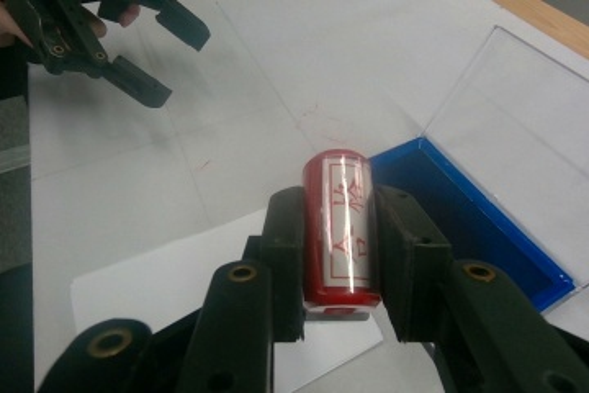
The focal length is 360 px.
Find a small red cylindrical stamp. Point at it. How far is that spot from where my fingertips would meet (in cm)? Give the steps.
Where the fingertips would meet: at (335, 216), depth ~ 11.2 cm
Small red cylindrical stamp: at (339, 290), depth ~ 8.5 cm
Forward = object depth - fingertip depth = 8.5 - 11.2 = -2.7 cm
Right of the fingertips ~ -0.1 cm
Down from the fingertips ~ 1.6 cm
Distance = sqrt(forward**2 + right**2 + down**2) = sqrt((-2.7)**2 + (-0.1)**2 + 1.6**2) = 3.1 cm
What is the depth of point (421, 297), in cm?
7.5
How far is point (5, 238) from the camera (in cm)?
103.2
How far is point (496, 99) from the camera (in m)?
0.227
